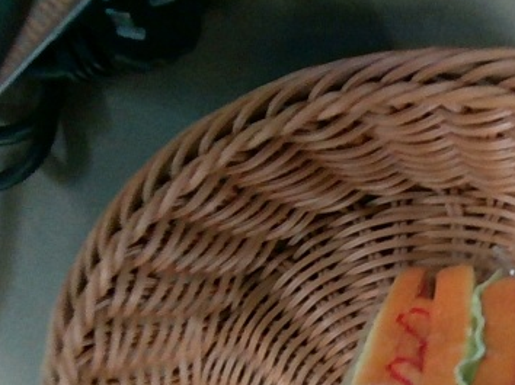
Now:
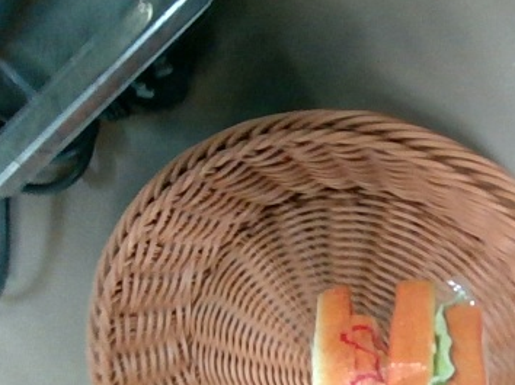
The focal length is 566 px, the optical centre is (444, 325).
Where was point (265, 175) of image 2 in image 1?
[325, 165]
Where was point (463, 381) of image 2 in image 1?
moved
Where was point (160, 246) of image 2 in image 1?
[154, 277]
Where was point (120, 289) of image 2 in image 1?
[90, 345]
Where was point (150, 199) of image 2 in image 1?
[136, 205]
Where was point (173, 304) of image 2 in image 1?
[175, 360]
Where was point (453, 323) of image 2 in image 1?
moved
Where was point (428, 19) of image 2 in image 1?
out of view
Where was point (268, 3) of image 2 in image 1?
out of view
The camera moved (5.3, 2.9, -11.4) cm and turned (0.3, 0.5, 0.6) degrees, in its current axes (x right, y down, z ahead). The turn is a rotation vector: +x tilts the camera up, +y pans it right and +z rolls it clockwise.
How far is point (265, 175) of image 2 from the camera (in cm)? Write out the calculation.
Match in image 1: (325, 165)
Lens distortion: small
Corrected for the turn = (325, 165) rotated by (-0.3, -0.5, -0.6) degrees = (318, 169)
Disparity in x = 318 - 265 = 53 px
Pixels from centre = 318 - 444 = -126 px
Depth = (focal length × move right - pixels from centre × move ahead) / disparity = (566 × 5.3 - (-126) × (-11.4)) / 53 = (2999.8 - 1436.4) / 53 = 1563.4 / 53 = 29.5 cm
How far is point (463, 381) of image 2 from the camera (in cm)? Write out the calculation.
Match in image 1: it moved, so can't triangulate
Depth ≈ 14.6 cm
